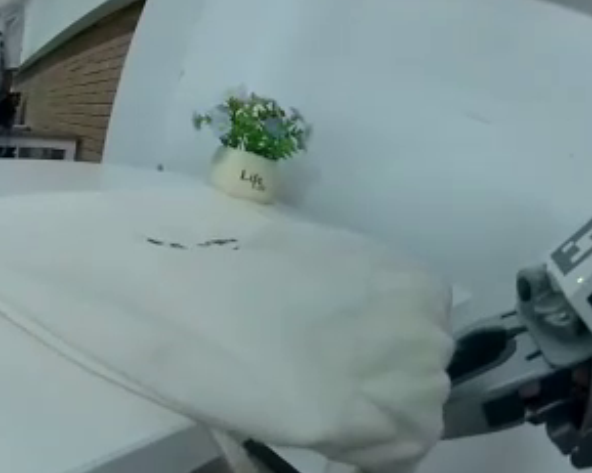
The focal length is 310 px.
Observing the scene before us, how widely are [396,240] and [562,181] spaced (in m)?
0.33

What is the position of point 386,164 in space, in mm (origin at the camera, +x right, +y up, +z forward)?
(179, 152, 641)

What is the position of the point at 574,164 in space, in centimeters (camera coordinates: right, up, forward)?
(46.8, 16.5, 43.4)

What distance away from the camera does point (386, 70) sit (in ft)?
2.15

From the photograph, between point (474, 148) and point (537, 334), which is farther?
point (474, 148)

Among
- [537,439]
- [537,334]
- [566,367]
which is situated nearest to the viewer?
[566,367]

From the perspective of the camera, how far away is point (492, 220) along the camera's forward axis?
509 mm

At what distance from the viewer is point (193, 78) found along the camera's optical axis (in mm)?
746

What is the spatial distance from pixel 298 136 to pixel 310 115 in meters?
0.21

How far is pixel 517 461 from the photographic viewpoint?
1.366 ft

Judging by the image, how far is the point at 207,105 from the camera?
2.611ft

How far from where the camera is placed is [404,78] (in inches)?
24.86

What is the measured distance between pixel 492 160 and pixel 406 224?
0.20 m

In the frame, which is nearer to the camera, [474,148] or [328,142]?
[474,148]

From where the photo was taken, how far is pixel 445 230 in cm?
55.7

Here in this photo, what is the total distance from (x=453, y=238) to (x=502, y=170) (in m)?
0.15

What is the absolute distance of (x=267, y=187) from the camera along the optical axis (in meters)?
0.58

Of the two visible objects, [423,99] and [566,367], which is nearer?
[566,367]

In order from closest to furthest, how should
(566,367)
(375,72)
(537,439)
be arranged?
(566,367)
(537,439)
(375,72)

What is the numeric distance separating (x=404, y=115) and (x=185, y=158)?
50.9 centimetres

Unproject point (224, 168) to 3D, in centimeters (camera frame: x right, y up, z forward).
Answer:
(-12.0, 11.5, 54.9)

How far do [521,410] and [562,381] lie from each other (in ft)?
0.09

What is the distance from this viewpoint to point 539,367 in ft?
0.38
